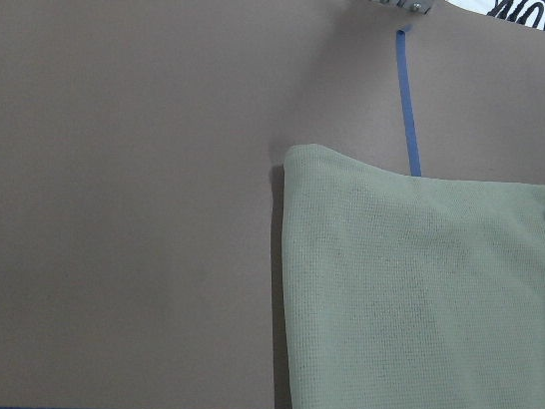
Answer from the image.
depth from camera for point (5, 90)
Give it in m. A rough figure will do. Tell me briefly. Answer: About 0.32 m.
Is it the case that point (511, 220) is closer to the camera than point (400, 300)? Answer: No.
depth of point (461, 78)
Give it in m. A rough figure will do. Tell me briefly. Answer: That's 0.46 m.
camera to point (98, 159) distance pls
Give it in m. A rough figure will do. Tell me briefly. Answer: Somewhere near 0.32 m.
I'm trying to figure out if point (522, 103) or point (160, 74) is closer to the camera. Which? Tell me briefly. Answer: point (160, 74)
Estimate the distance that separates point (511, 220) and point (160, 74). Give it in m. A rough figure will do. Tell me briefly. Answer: About 0.32 m.
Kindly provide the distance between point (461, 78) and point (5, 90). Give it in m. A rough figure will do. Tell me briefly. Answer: approx 0.39 m
